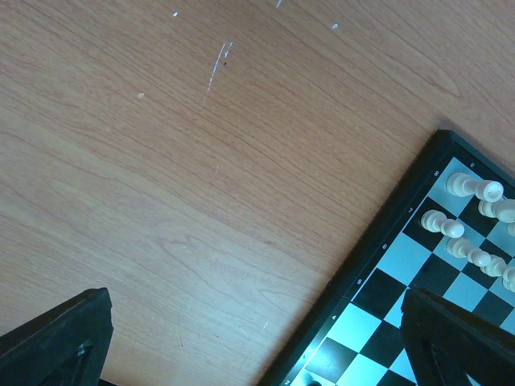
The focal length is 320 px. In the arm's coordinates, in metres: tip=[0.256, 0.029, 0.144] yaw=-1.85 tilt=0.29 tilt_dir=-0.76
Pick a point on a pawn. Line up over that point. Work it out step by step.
Pawn: pixel (435, 221)
Spot straight below the gripper: (231, 210)
Offset right in the image ≈ 0.141 m
Offset up in the image ≈ -0.007 m
Image right, in the arm's axes = (cos(yaw), sin(yaw)) = (cos(-1.85), sin(-1.85)) = (-0.276, -0.961)
Image up, in the arm's axes = (-sin(yaw), cos(yaw)) = (0.961, -0.276)
Move = offset right × image right + offset up × image up = 0.141 × (-0.276, -0.961) + (-0.007) × (0.961, -0.276) = (-0.046, -0.134) m
Goal = tip + move = (0.256, 0.029) + (-0.046, -0.134) = (0.210, -0.105) m
Distance to move = √((-0.046)² + (-0.134)²) = 0.142 m
Lined up already (within 0.02 m)? 0.142 ≥ 0.02, so no
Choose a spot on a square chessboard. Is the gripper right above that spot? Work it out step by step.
Square chessboard: pixel (348, 341)
Spot straight below the gripper: (231, 210)
Offset right in the image ≈ 0.088 m
Offset up in the image ≈ -0.104 m
Image right, in the arm's axes = (cos(yaw), sin(yaw)) = (cos(-1.85), sin(-1.85)) = (-0.276, -0.961)
Image up, in the arm's axes = (-sin(yaw), cos(yaw)) = (0.961, -0.276)
Move = offset right × image right + offset up × image up = 0.088 × (-0.276, -0.961) + (-0.104) × (0.961, -0.276) = (-0.124, -0.056) m
Goal = tip + move = (0.256, 0.029) + (-0.124, -0.056) = (0.132, -0.027) m
Distance to move = √((-0.124)² + (-0.056)²) = 0.136 m
Lined up (within 0.02 m)? 0.136 ≥ 0.02, so no
